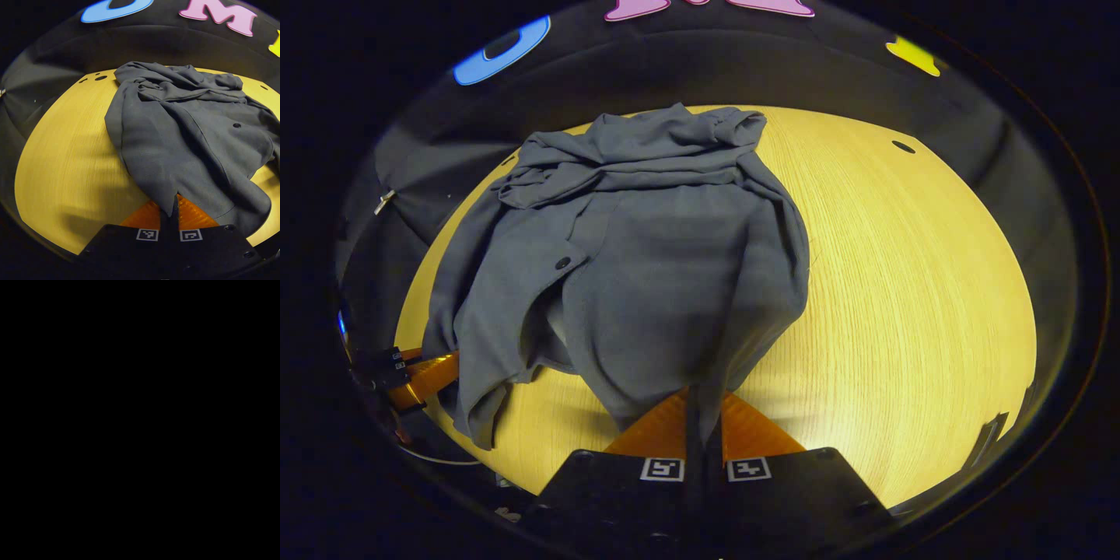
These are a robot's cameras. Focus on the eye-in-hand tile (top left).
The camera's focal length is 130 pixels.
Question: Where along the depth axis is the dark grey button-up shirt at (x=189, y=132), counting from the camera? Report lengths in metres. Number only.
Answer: 0.162

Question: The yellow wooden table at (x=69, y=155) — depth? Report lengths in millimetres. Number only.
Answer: 193

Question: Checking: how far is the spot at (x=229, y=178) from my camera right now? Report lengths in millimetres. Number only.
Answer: 105

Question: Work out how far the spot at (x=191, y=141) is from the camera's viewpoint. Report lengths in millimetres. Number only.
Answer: 161

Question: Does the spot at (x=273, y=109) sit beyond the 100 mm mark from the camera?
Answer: yes

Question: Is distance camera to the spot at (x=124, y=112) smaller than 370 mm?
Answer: yes

